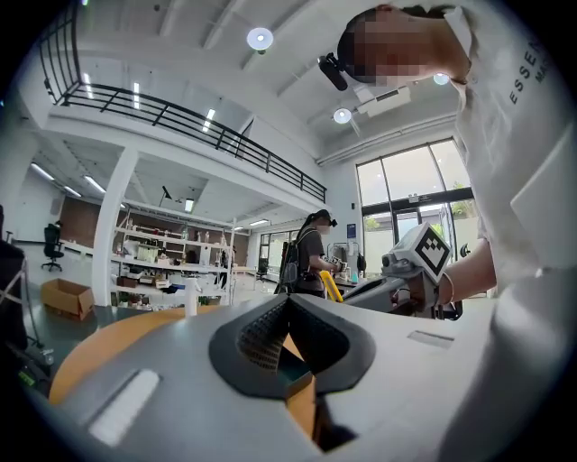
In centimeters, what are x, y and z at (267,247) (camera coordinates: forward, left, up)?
(628.8, 98.6, -87.8)

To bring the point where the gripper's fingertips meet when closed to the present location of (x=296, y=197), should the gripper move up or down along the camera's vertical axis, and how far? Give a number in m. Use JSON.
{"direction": "up", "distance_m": 0.903}

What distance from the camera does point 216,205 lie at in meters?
3.912

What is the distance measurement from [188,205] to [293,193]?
9.369ft

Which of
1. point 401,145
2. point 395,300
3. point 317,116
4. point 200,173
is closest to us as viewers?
point 395,300

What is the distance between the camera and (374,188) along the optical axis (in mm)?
3968

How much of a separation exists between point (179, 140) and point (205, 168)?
2.121ft

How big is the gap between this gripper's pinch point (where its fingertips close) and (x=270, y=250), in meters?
6.442

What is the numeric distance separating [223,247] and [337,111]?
14.913ft

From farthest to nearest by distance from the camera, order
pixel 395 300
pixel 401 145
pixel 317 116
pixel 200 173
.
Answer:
pixel 317 116, pixel 401 145, pixel 200 173, pixel 395 300

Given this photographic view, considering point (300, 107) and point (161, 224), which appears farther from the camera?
point (161, 224)

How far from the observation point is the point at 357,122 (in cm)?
376.7

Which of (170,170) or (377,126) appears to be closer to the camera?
(170,170)

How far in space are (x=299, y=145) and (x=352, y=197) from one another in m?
2.542

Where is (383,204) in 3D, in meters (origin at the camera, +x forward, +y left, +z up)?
(3.686, -2.948, 0.763)

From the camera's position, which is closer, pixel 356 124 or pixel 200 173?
pixel 200 173

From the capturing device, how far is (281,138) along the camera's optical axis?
12.635 feet

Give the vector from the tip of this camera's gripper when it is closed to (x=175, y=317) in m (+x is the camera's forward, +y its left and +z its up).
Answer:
(0.345, 0.530, -0.355)

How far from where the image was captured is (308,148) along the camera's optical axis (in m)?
4.538

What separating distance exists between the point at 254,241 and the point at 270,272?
1.627 m

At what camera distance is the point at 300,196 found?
3.611 meters

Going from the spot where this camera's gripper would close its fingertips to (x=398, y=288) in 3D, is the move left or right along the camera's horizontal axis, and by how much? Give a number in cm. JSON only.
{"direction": "right", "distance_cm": 13.7}

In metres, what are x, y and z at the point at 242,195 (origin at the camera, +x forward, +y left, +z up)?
(3.340, 1.187, 0.864)

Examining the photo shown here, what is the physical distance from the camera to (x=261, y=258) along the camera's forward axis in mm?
5991

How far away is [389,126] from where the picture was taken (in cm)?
316.7

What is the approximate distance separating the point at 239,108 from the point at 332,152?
12.069 ft

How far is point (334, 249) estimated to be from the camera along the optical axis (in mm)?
4131
